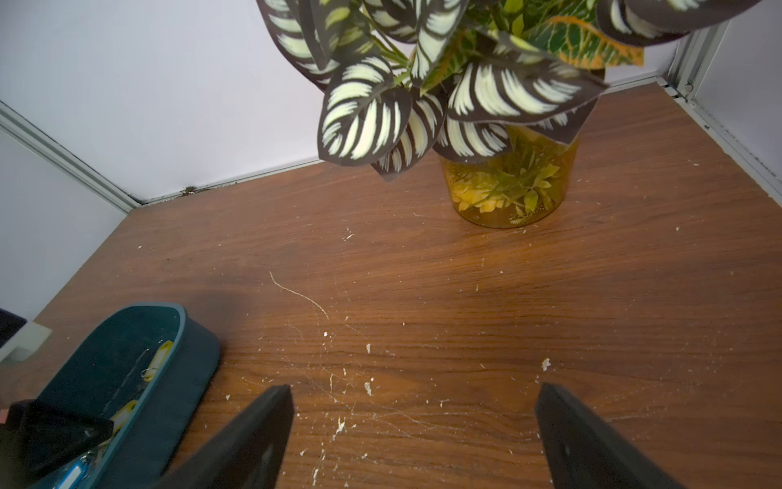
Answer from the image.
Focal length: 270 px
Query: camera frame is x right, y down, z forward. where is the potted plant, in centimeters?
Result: (3.6, -5.9, 11.5)
